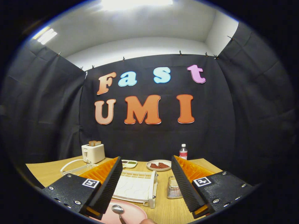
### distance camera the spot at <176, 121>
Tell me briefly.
The camera sees the spot at <176, 121> at a depth of 92.2cm.

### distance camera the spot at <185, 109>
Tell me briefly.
The camera sees the spot at <185, 109> at a depth of 93.4cm.

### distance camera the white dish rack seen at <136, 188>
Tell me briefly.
The camera sees the white dish rack seen at <136, 188> at a depth of 34.5cm.

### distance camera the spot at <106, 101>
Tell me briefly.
The camera sees the spot at <106, 101> at a depth of 111.2cm.

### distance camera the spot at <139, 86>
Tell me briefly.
The camera sees the spot at <139, 86> at a depth of 108.6cm.

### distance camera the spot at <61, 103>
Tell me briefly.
The camera sees the spot at <61, 103> at a depth of 86.8cm.

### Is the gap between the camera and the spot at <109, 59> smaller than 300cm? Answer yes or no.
yes

